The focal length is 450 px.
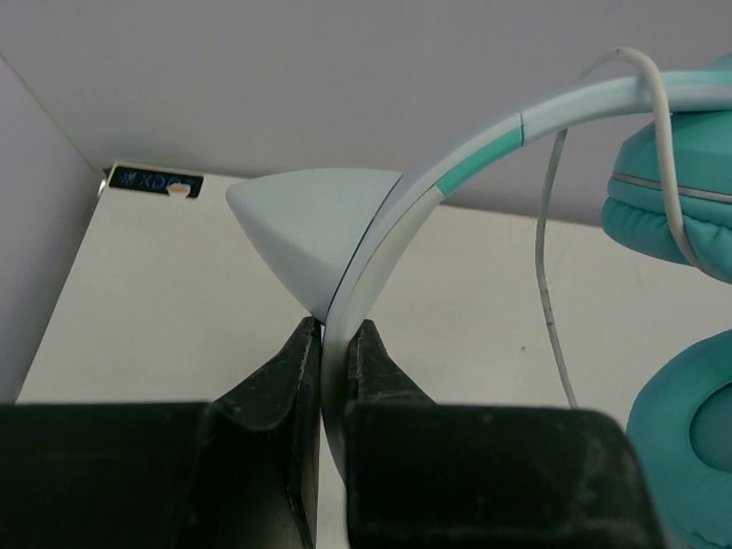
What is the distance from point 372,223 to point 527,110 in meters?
0.046

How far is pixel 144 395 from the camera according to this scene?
447mm

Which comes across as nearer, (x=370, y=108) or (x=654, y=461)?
(x=654, y=461)

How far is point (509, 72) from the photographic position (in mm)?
386

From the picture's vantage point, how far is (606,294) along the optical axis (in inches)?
20.27

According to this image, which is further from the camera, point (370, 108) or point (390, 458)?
point (370, 108)

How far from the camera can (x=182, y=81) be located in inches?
16.85

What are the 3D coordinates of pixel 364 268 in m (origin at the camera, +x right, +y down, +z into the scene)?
(0.002, -0.003, 0.118)

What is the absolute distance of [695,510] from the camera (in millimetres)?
147

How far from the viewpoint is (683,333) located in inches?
19.72

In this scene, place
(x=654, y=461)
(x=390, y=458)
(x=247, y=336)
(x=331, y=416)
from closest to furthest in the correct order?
(x=390, y=458) → (x=331, y=416) → (x=654, y=461) → (x=247, y=336)

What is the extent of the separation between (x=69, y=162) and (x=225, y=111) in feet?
0.699

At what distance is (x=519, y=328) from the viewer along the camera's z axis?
493 mm

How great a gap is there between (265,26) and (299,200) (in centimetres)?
30.6

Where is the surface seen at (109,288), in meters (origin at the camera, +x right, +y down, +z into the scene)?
(-0.272, 0.011, 0.489)

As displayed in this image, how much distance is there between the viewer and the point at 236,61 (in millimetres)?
401

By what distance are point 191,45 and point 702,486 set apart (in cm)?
44.7
